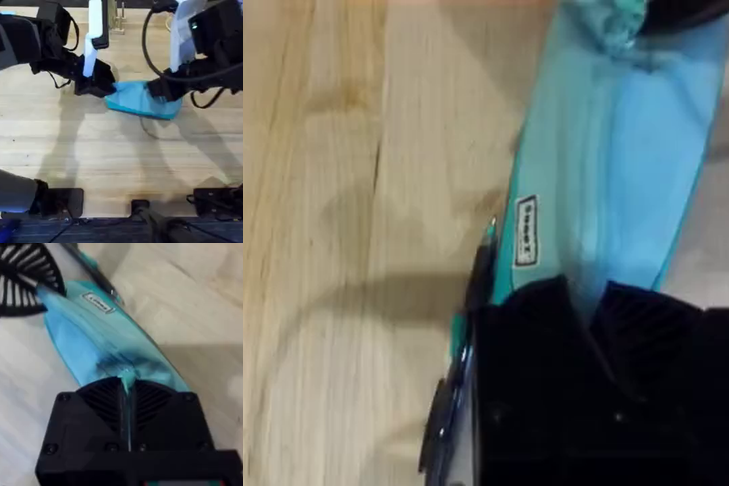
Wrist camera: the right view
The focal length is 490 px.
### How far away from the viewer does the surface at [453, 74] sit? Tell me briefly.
Relative to the camera, the surface at [453, 74] sits at a depth of 29.1 centimetres.

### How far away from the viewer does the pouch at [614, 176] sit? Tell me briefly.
Relative to the camera, the pouch at [614, 176] sits at a depth of 18.3 centimetres.

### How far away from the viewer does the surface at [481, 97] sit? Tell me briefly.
Relative to the camera, the surface at [481, 97] sits at a depth of 28.7 centimetres.

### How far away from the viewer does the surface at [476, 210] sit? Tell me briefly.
Relative to the camera, the surface at [476, 210] sits at a depth of 27.5 centimetres.

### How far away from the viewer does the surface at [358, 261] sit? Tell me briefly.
Relative to the camera, the surface at [358, 261] sits at a depth of 27.1 centimetres.

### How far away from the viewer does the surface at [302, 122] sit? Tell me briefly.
Relative to the camera, the surface at [302, 122] sits at a depth of 28.7 centimetres.

